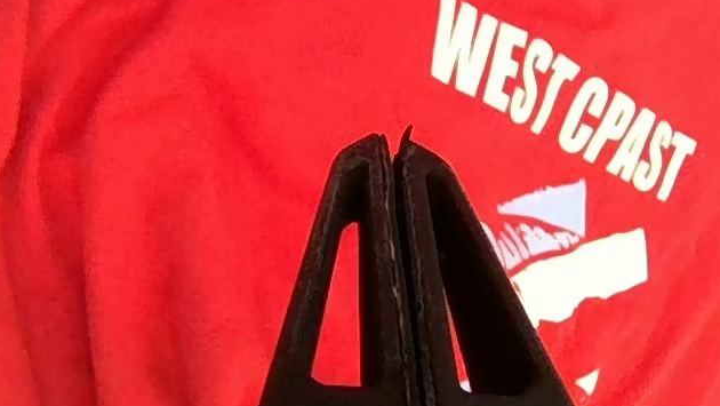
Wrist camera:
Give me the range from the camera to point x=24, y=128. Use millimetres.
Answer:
It's roughly 168 millimetres from the lens.
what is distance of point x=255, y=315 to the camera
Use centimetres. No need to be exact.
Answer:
19 centimetres from the camera.
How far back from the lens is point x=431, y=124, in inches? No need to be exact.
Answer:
About 9 inches from the camera.
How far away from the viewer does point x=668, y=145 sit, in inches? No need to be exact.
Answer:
The camera is 11 inches from point x=668, y=145.
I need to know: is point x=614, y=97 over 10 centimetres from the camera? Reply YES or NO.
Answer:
YES
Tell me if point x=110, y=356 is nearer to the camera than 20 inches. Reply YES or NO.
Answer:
YES
